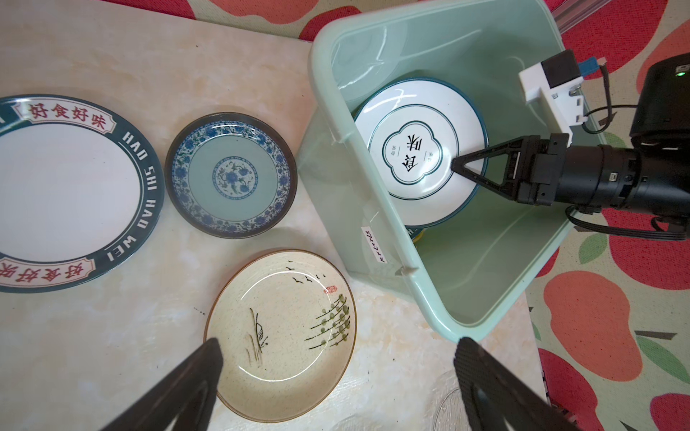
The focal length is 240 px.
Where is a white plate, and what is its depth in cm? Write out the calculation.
Location: (420, 124)
Opposite edges: (399, 81), (460, 209)
Apparent size = sqrt((460 - 399)^2 + (209 - 81)^2) = 142 px
Physical size: about 17.0 cm
Depth = focal length * physical size / apparent size = 240 * 17.0 / 142 = 28.7 cm
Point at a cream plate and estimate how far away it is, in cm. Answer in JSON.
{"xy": [281, 322], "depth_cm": 30.7}
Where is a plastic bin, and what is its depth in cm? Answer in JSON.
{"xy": [478, 258], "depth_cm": 27.2}
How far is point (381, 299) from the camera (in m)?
0.373
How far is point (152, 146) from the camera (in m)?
0.286
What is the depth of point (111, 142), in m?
0.266
